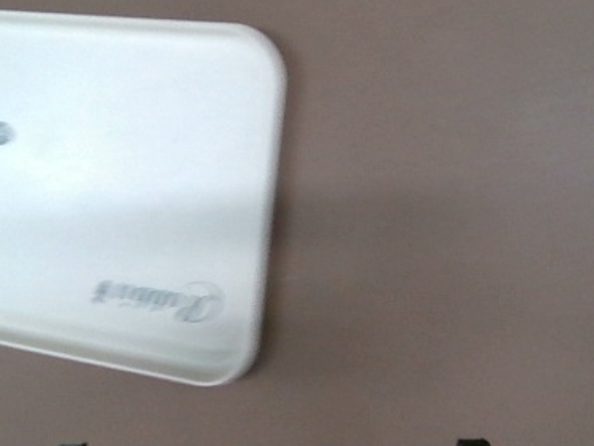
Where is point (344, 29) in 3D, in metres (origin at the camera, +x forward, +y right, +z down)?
(0.357, 0.027, -0.112)

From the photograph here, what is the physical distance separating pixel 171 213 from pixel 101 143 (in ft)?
0.215

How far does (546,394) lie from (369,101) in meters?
0.195

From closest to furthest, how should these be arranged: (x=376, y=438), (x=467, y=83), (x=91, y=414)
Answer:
1. (x=467, y=83)
2. (x=376, y=438)
3. (x=91, y=414)

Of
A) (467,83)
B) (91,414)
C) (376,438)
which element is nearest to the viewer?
(467,83)

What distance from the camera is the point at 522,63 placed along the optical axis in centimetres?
33.3

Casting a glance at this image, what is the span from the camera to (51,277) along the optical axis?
1.364 ft

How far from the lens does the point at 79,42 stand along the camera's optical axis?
398mm

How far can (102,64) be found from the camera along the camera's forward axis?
39.4 centimetres

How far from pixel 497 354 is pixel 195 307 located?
184 mm

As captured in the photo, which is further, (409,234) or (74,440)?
(74,440)

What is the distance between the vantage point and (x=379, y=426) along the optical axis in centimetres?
37.1

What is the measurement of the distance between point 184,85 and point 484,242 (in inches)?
7.96

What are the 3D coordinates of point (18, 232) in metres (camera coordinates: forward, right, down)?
(0.420, -0.187, 0.007)

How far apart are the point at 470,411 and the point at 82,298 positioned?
0.256 meters

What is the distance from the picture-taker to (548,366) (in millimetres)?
342

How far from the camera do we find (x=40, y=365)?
1.413ft

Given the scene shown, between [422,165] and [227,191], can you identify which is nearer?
[422,165]

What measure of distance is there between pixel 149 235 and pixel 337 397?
15.5cm

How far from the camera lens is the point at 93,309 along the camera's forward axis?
41.0cm

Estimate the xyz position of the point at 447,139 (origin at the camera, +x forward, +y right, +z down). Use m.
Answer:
(0.347, 0.085, -0.047)

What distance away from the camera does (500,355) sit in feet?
1.144

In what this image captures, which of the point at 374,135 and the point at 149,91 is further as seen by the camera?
the point at 149,91
